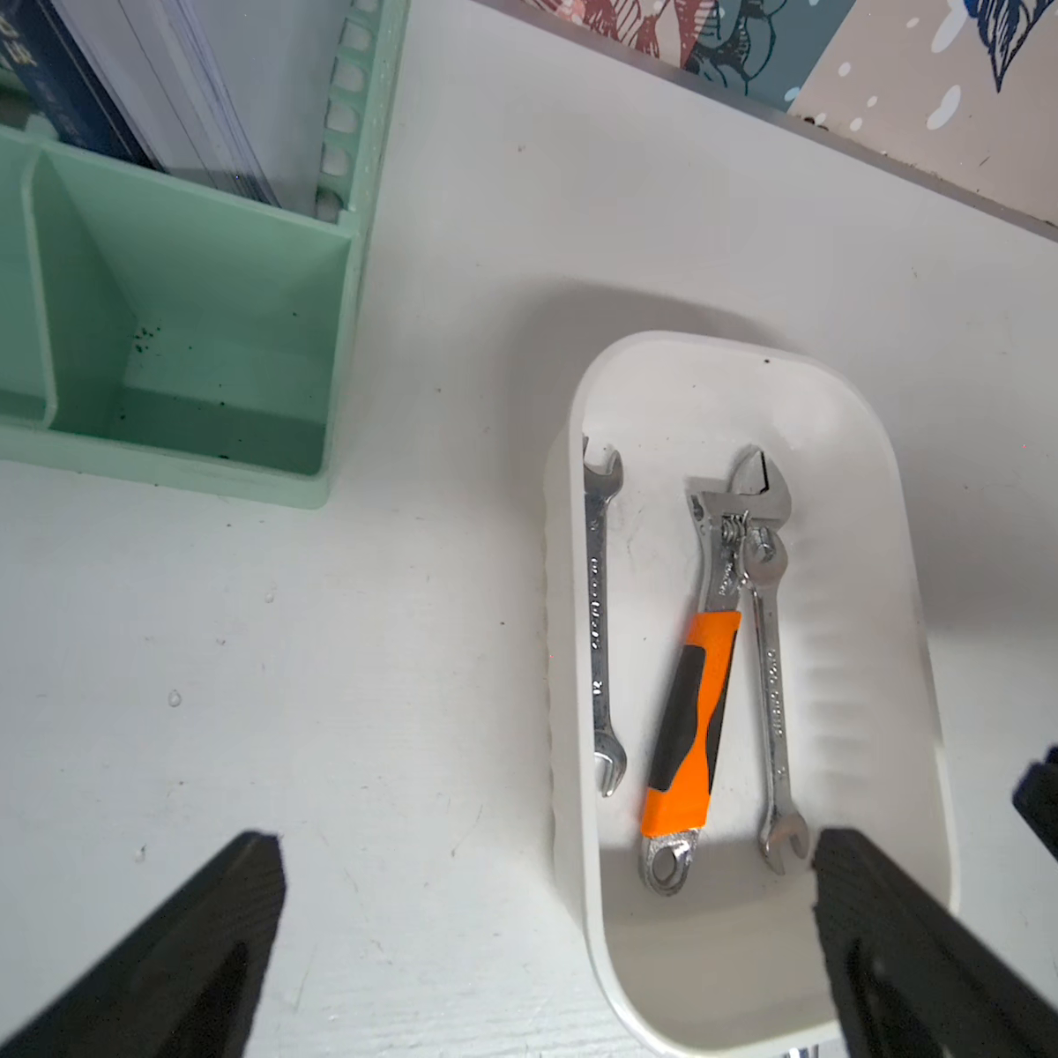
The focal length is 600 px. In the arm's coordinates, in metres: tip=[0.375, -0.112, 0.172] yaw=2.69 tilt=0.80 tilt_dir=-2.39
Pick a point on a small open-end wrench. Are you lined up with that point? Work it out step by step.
Small open-end wrench: at (763, 548)
Where the gripper would land if lowered straight down: (411, 754)
Error right in the image ≈ 0.174 m
Error up in the image ≈ 0.090 m
Image right, in the arm's axes = (cos(yaw), sin(yaw)) = (cos(2.69), sin(2.69)) = (-0.900, 0.436)
Image up, in the arm's axes = (-sin(yaw), cos(yaw)) = (-0.436, -0.900)
Move = error right × image right + error up × image up = 0.174 × (-0.900, 0.436) + 0.090 × (-0.436, -0.900) = (-0.196, -0.005) m
Goal = tip + move = (0.375, -0.112) + (-0.196, -0.005) = (0.179, -0.117) m
Length of the move = √((-0.196)² + (-0.005)²) = 0.196 m
Lined up (within 0.02 m)? 0.196 ≥ 0.02, so no
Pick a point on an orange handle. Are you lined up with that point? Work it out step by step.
Orange handle: at (687, 743)
Where the gripper would land if lowered straight down: (411, 754)
Error right in the image ≈ 0.121 m
Error up in the image ≈ 0.002 m
Image right, in the arm's axes = (cos(yaw), sin(yaw)) = (cos(2.69), sin(2.69)) = (-0.900, 0.436)
Image up, in the arm's axes = (-sin(yaw), cos(yaw)) = (-0.436, -0.900)
Move = error right × image right + error up × image up = 0.121 × (-0.900, 0.436) + 0.002 × (-0.436, -0.900) = (-0.110, 0.051) m
Goal = tip + move = (0.375, -0.112) + (-0.110, 0.051) = (0.265, -0.061) m
Length of the move = √((-0.110)² + 0.051²) = 0.121 m
Lined up (within 0.02 m)? 0.121 ≥ 0.02, so no
